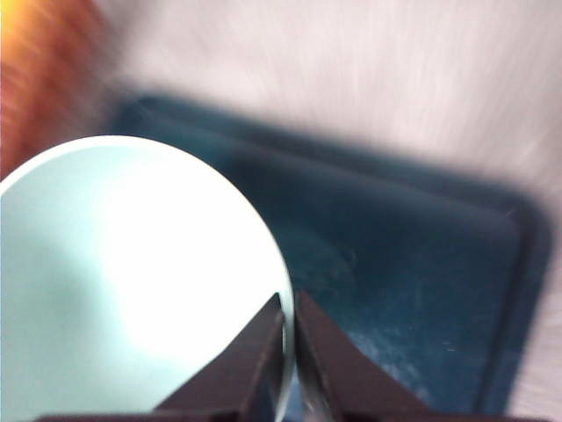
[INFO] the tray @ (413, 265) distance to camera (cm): 21.2
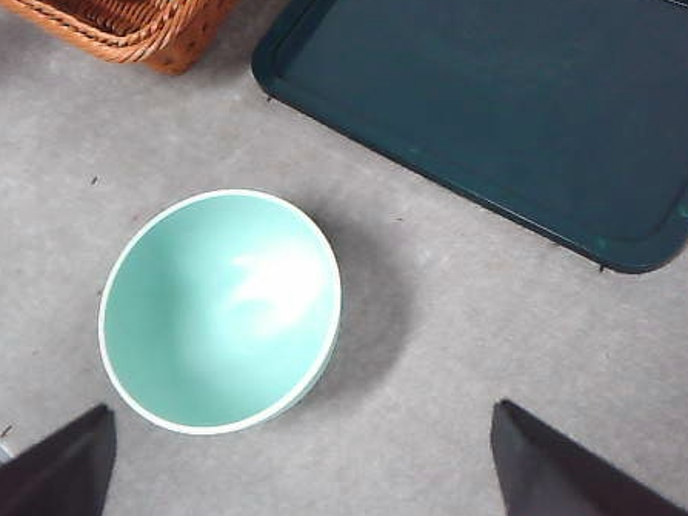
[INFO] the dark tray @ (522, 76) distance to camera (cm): 39.5
